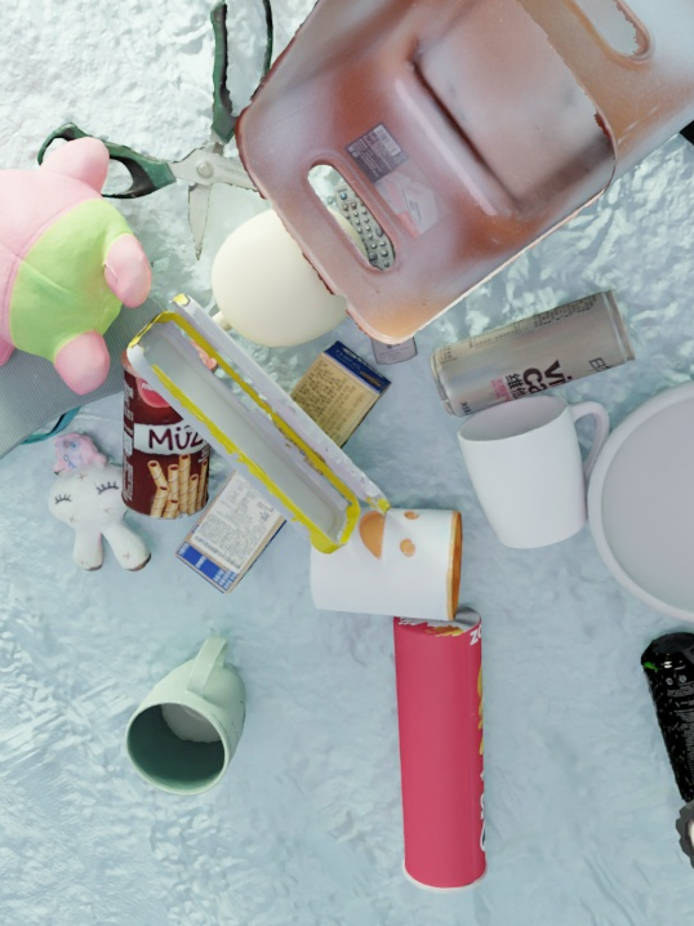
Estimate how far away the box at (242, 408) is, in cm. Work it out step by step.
Opposite edges: (149, 324), (355, 530)
Physical size across the line of sight ≈ 20.3 cm
Size in pixels = √((355 − 149)² + (530 − 324)²) = 291 px
Focal length ≈ 1180 px
Depth = focal length × physical size ÷ size in pixels = 1180 × 20.3 ÷ 291 = 82.3 cm
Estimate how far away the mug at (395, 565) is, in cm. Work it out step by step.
Opposite edges: (310, 565), (460, 565)
Physical size across the line of sight ≈ 11.3 cm
Size in pixels = 460 − 310 = 150 px
Depth = focal length × physical size ÷ size in pixels = 1180 × 11.3 ÷ 150 = 88.9 cm
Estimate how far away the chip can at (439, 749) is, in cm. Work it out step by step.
Opposite edges: (436, 621), (439, 889)
Physical size across the line of sight ≈ 21.2 cm
Size in pixels = √((439 − 436)² + (889 − 621)²) = 268 px
Depth = focal length × physical size ÷ size in pixels = 1180 × 21.2 ÷ 268 = 93.3 cm
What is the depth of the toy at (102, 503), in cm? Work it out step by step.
Opposite edges: (77, 432), (126, 569)
Physical size across the line of sight ≈ 11.7 cm
Size in pixels = √((126 − 77)² + (569 − 432)²) = 145 px
Depth = focal length × physical size ÷ size in pixels = 1180 × 11.7 ÷ 145 = 95.2 cm
